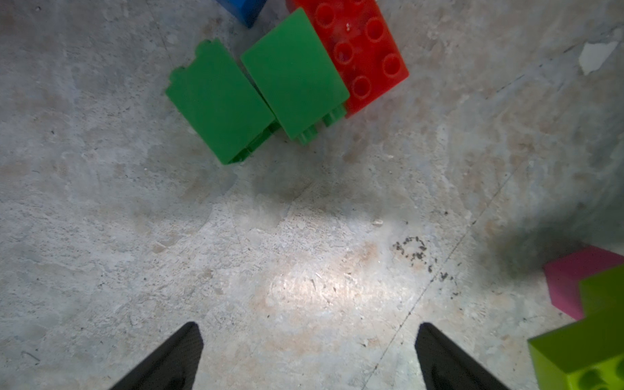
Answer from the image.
Straight-line distance, the red brick at column 359, row 52 to the point at column 300, row 48?
roughly 3.0 centimeters
From this vantage point, how far off is the red brick at column 359, row 52?
roughly 10.8 centimeters
Would you say the point at column 300, row 48 lies more than 20 centimeters from where the camera is?
nope
What is the distance between the camera and the point at column 321, row 133?
roughly 13.3 centimeters
Is the point at column 151, row 358 more than 3 centimeters from where the picture was taken?
yep
Using depth, how far is the point at column 519, row 20 from the point at column 321, row 133?
roughly 11.8 centimeters
Camera-to-point at column 519, row 20 range?
roughly 12.5 centimeters
